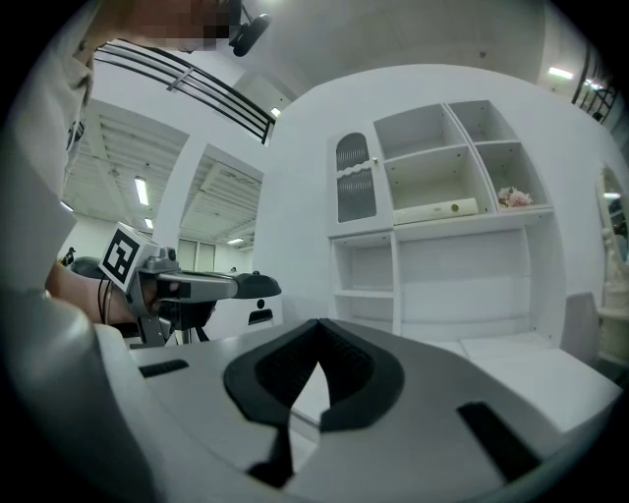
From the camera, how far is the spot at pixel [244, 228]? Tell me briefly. Roughly 434.5 cm from the viewpoint.
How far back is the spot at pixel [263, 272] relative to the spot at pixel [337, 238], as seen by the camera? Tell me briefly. by 71.1 cm
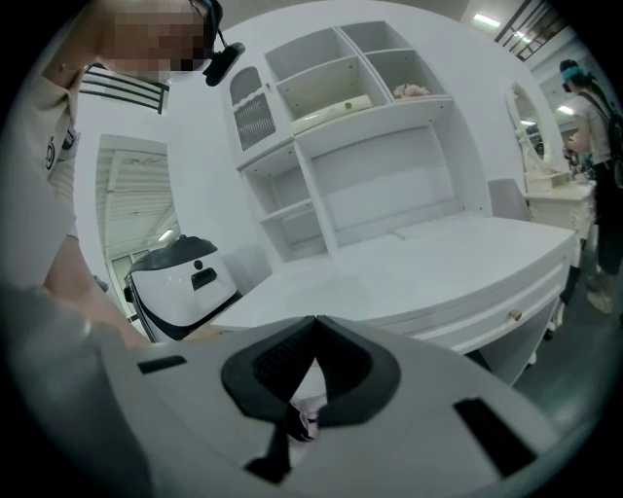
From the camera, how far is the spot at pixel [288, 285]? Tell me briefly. Roughly 45.9 cm from the viewpoint.
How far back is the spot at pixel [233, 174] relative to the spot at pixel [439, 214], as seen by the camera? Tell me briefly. by 22.2 cm
